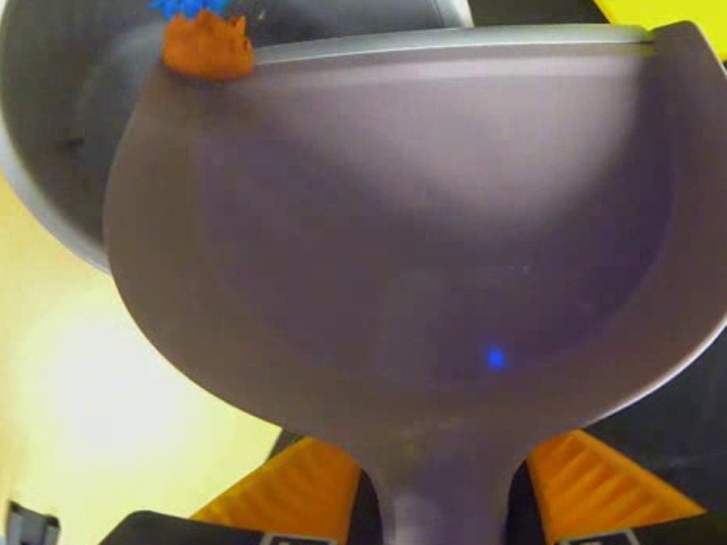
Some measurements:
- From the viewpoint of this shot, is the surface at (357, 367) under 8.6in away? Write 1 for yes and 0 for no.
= 1
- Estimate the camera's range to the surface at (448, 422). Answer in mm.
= 130
